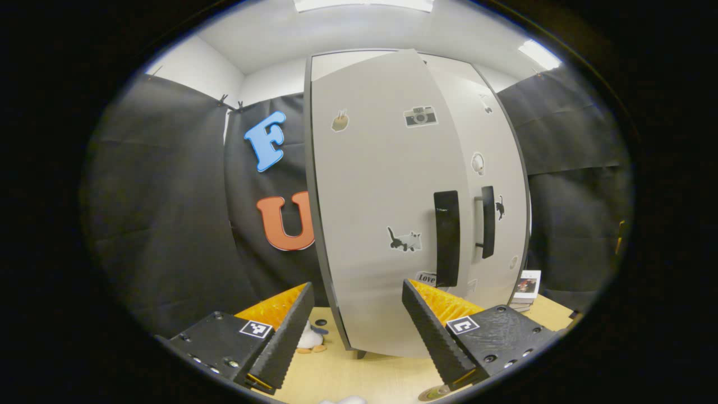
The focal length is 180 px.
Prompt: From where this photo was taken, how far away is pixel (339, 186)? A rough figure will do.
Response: Roughly 29 centimetres.

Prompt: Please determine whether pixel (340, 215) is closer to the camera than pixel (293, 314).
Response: no

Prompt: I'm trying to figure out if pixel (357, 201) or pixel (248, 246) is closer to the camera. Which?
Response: Pretty sure it's pixel (357, 201).

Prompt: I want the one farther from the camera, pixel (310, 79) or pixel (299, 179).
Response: pixel (299, 179)

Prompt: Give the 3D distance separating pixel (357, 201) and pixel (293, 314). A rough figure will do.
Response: Best guess: 21 centimetres.

